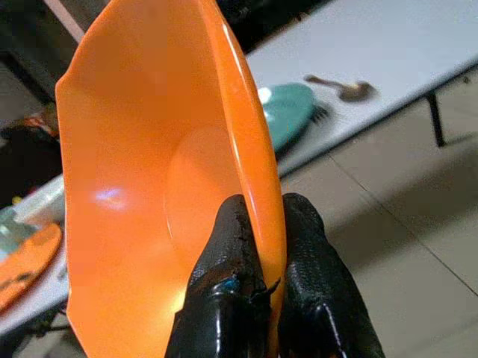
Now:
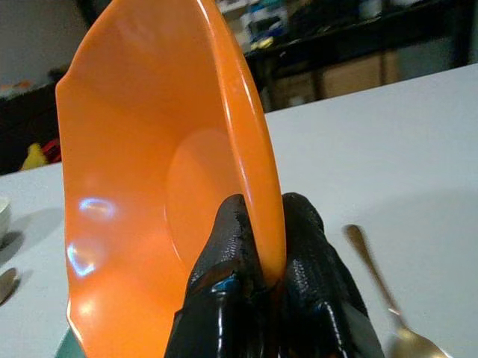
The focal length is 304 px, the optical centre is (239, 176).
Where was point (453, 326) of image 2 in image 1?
[361, 105]
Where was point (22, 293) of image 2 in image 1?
hidden
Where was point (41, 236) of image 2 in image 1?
hidden
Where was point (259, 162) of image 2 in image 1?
moved
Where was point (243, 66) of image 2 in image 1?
on the gripper
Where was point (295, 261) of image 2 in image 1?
on the gripper
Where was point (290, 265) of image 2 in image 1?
on the gripper
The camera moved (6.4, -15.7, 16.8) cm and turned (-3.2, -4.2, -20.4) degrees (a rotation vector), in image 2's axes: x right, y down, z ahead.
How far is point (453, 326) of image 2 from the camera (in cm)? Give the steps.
In image 1: (361, 105)
Lens distortion: small
Corrected for the turn = (361, 105) rotated by (3.2, 4.2, 20.4) degrees = (410, 138)
Shift in y = 138 − 326 = -188 px
Pixels from centre = 138 − 176 = -38 px
Depth = (focal length × move down − pixels from centre × move ahead) ÷ shift = (304 × (-15.7) − (-38) × 16.8) ÷ (-188) = (-4772.8 − (-638.4)) ÷ (-188) = -4134.4 ÷ (-188) = 22.0 cm
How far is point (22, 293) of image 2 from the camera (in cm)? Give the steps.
In image 1: hidden, so can't triangulate
Depth ≈ 38.9 cm
